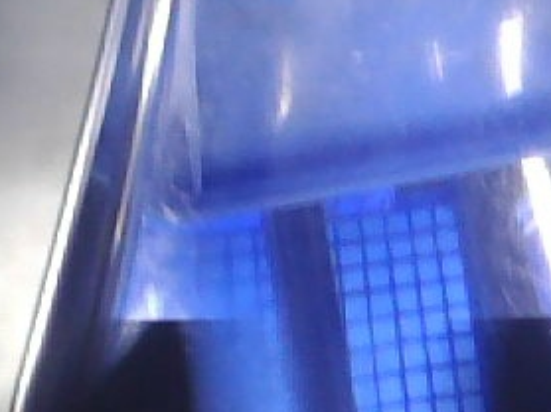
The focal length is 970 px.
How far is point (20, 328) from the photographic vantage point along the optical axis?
0.225 m

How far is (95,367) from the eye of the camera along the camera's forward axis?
21.6cm

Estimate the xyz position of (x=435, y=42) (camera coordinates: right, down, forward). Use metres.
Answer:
(0.045, -0.046, 0.270)

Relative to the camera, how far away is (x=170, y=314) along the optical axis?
243mm

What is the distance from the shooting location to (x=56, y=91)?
0.244 m

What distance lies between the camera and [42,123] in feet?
0.788

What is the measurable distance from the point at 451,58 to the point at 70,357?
13.1 centimetres

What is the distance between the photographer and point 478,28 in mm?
272

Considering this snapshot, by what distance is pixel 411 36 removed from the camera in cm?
27.0

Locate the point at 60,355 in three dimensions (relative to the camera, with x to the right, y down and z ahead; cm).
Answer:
(-4.3, 3.0, 20.7)

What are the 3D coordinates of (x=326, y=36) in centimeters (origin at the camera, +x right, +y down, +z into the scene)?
(1.4, -4.7, 26.9)

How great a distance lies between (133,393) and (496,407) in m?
0.040

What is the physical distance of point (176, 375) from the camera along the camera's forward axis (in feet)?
0.392

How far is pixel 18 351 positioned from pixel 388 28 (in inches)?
5.03

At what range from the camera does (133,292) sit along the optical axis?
23.4 centimetres
